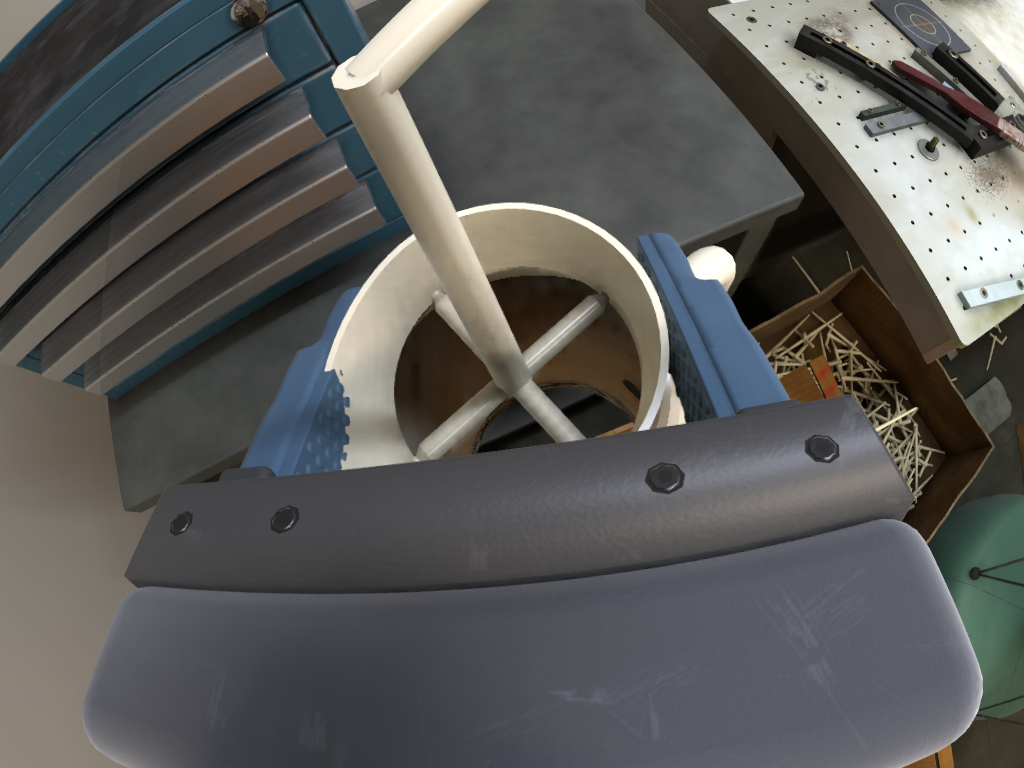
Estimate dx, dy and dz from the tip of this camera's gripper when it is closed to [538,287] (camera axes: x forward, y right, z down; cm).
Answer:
(7.8, 1.3, -1.5)

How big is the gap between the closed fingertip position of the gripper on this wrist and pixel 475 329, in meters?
0.060

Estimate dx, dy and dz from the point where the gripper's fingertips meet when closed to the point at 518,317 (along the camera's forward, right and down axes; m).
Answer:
(0.108, 0.005, -0.005)

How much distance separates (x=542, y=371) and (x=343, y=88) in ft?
1.023

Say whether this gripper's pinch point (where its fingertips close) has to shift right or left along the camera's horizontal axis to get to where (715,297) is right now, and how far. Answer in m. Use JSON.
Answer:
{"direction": "right", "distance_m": 0.046}

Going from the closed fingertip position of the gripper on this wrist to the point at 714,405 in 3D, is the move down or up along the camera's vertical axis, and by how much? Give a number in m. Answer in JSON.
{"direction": "down", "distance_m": 0.032}

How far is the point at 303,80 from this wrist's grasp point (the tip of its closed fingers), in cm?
24.9

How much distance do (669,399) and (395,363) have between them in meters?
0.075

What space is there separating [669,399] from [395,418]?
74 mm

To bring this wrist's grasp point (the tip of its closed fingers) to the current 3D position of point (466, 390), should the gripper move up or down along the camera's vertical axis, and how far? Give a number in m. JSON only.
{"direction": "down", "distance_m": 0.032}

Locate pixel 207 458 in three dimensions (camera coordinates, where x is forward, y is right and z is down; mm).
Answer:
(452, -298, 73)

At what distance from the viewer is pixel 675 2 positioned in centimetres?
56.6

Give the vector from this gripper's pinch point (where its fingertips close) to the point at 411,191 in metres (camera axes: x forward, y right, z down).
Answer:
(-0.095, -0.010, 0.007)

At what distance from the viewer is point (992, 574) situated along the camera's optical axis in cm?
69.8

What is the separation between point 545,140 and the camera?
1.568ft

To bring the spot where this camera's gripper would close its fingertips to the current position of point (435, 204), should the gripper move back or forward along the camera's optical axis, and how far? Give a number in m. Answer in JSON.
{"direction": "back", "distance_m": 0.092}

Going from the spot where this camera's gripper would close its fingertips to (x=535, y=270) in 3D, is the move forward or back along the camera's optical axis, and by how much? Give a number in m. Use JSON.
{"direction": "forward", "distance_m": 0.045}

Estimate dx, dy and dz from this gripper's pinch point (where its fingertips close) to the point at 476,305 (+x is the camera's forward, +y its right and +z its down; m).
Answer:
(-0.066, -0.004, 0.015)

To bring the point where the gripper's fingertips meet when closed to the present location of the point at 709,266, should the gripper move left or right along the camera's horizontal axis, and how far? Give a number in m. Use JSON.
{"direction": "right", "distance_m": 0.079}

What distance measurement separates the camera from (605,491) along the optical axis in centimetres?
6.0
